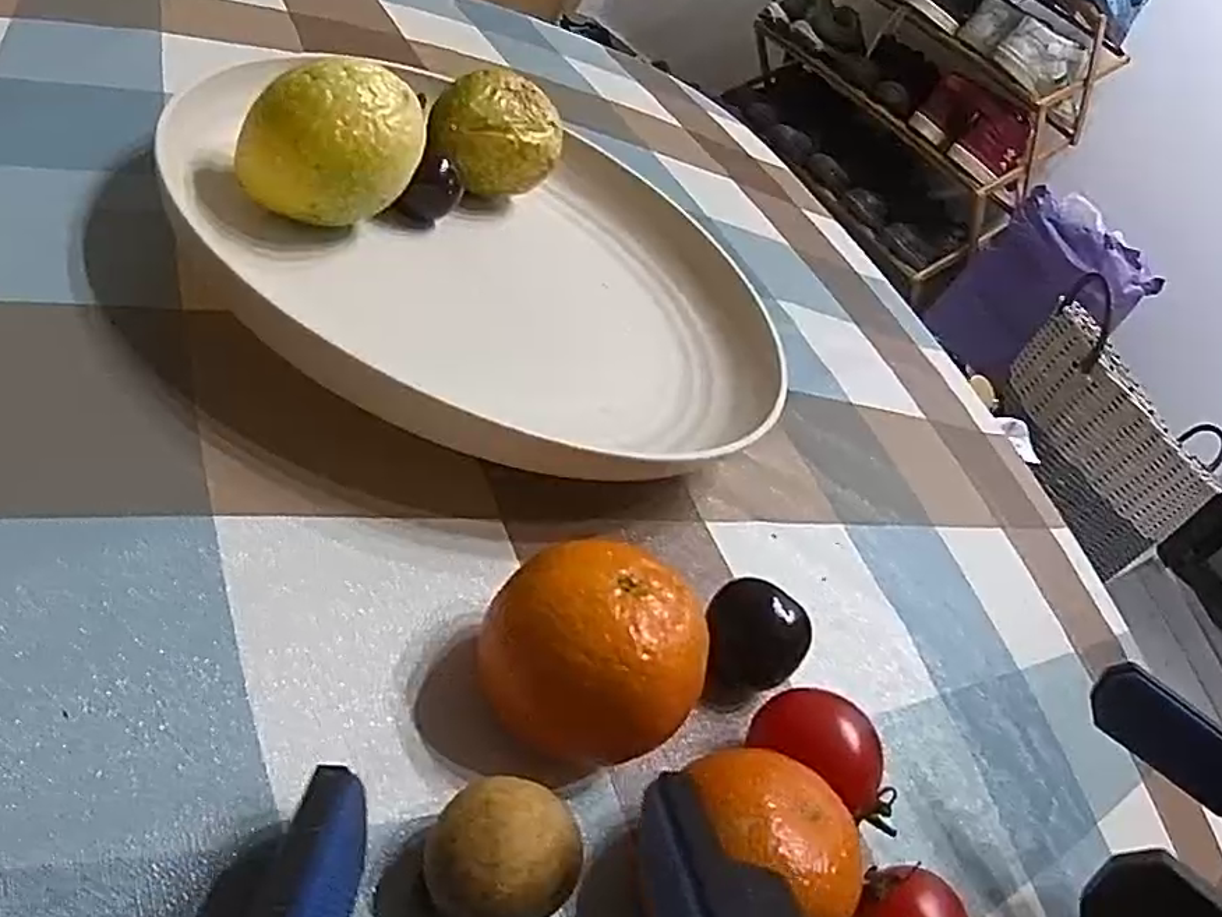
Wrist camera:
the depth move for the orange at (590,642) to reach the plate at (575,327), relative to the camera, is farther
Considering only the image's vertical axis, the way the plate at (575,327) lies from the orange at (590,642) is up.
